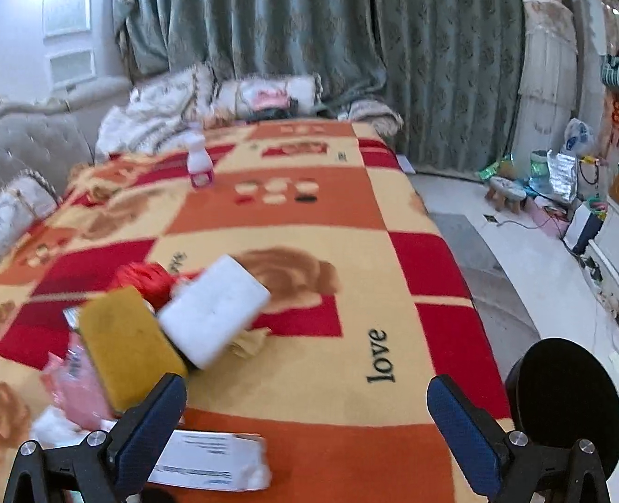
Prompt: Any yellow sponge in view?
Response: Yes.

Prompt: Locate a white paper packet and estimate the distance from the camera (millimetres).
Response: <212, 463>, 142 millimeters

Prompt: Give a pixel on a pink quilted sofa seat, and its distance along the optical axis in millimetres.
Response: I don't see a pink quilted sofa seat.

